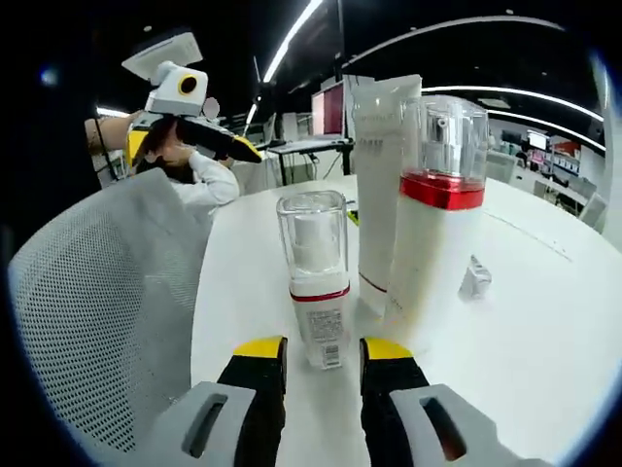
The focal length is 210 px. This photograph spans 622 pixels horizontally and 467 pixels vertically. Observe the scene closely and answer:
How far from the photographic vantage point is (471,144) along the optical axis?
66 mm

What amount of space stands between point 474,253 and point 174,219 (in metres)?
0.49

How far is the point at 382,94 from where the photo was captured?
0.336 feet

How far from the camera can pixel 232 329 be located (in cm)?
16.8

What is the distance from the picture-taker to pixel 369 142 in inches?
4.94

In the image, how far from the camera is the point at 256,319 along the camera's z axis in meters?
0.18

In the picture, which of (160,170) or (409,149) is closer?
(409,149)

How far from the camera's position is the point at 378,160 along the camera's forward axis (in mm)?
123

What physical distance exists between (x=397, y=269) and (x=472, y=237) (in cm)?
4.6

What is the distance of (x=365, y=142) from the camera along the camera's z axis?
0.13 meters

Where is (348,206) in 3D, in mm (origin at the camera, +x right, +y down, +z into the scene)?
(52, -73, 424)

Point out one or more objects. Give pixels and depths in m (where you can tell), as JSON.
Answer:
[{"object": "clear cap", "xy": [443, 141]}, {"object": "small clear-capped bottle", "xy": [316, 277]}, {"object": "white mesh chair", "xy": [97, 311]}, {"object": "white tube", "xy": [381, 185], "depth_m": 0.128}]

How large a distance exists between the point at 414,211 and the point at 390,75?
5706 mm

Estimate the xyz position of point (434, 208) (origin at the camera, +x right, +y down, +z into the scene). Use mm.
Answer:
(47, -14, 77)

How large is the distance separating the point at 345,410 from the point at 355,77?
564.2cm

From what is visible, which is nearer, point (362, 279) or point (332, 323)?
point (332, 323)

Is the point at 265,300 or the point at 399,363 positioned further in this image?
the point at 265,300

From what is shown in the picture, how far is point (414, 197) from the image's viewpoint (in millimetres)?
86
